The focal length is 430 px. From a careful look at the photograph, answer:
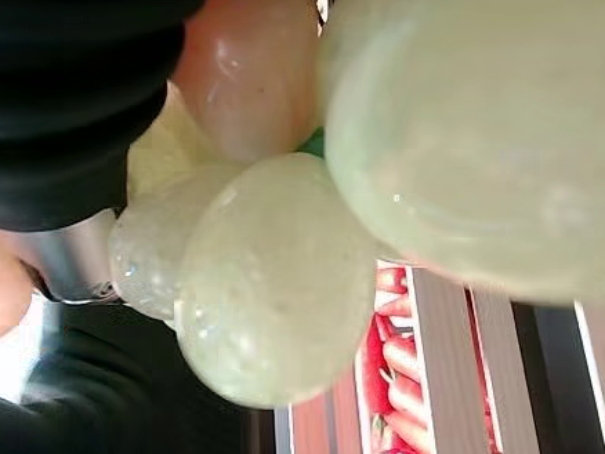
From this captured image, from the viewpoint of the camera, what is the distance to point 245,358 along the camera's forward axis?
0.226 ft

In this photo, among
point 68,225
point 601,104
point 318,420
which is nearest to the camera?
point 601,104

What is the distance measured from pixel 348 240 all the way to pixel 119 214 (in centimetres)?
4.3

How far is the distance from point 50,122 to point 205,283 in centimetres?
2.9

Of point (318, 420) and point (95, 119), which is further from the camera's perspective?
point (318, 420)

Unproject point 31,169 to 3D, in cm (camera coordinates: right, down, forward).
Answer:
(-3.7, -0.8, 6.1)

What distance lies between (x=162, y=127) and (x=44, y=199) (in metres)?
0.021

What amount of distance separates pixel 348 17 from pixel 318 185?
0.024 m

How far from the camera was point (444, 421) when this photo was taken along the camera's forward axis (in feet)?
1.285

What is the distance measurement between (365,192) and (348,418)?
2.537 feet

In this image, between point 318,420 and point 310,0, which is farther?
point 318,420

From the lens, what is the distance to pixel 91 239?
84mm

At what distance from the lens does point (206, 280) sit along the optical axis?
0.067 metres

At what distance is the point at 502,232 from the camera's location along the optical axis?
0.180 ft

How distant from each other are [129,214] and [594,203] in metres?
0.071

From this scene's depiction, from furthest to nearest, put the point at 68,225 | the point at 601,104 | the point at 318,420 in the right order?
the point at 318,420, the point at 68,225, the point at 601,104

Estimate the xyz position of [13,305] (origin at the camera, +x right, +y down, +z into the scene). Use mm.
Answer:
(-64, 18, 99)

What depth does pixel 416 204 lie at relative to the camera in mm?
60

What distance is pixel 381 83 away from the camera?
0.200 feet

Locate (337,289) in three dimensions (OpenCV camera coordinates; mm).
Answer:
(6, 10, 70)

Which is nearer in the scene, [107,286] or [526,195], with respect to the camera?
[526,195]

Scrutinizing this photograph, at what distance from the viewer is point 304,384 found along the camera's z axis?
0.075 meters

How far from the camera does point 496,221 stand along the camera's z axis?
55mm
